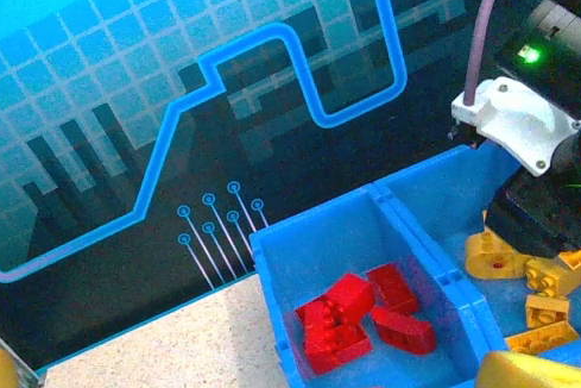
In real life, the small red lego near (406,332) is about 59 mm long.
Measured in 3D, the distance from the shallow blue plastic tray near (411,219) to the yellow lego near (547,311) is 140 mm.
